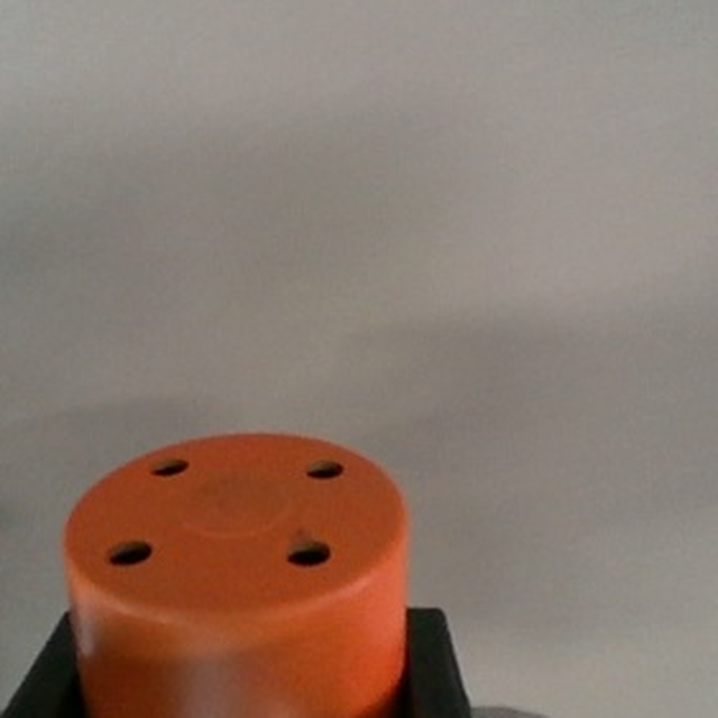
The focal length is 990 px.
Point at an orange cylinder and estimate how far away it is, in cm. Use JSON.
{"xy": [233, 563], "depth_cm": 12.3}
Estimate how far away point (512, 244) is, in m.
0.192
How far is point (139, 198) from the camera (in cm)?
19.1
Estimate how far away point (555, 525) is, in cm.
21.3
